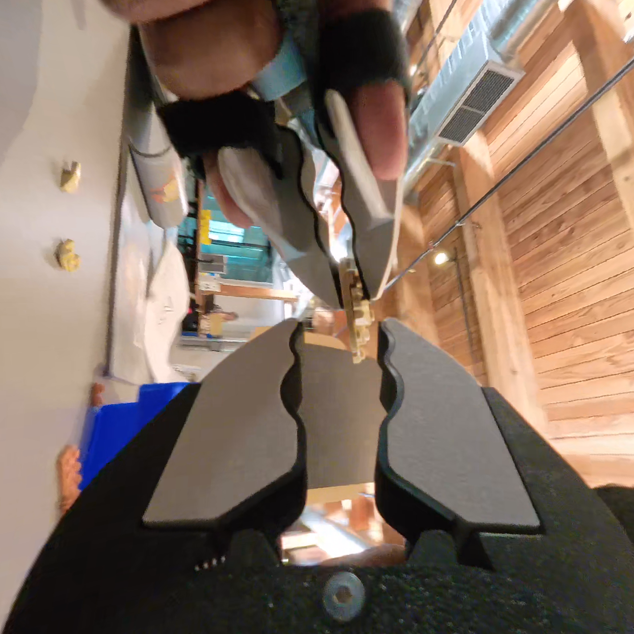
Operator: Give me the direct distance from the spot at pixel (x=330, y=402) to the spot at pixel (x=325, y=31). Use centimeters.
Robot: 66.8
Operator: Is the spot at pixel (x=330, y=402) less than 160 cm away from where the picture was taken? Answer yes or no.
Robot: Yes.
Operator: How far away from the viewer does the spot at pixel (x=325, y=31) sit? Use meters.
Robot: 0.124
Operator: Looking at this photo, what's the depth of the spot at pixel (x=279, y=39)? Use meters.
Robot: 0.118
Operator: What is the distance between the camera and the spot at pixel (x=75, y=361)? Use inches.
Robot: 8.6
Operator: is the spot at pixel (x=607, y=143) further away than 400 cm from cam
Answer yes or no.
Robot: No.
